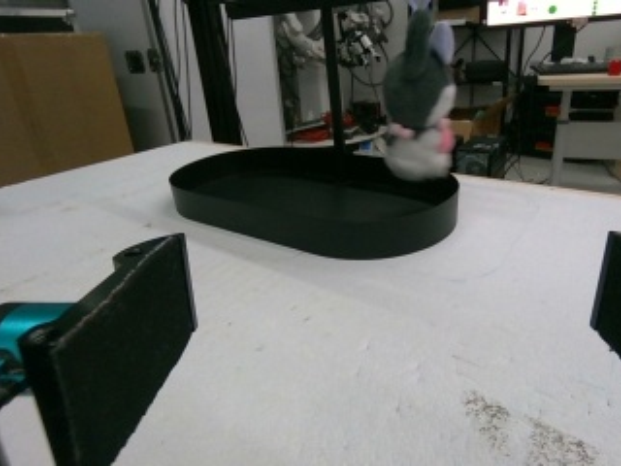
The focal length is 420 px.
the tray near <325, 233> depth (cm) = 30
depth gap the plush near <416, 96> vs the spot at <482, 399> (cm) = 16
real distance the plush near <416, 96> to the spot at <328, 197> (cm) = 13
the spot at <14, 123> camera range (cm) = 178
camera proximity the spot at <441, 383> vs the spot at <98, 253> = spot at <441, 383>
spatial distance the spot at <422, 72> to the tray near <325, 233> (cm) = 15
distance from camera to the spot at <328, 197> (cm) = 42
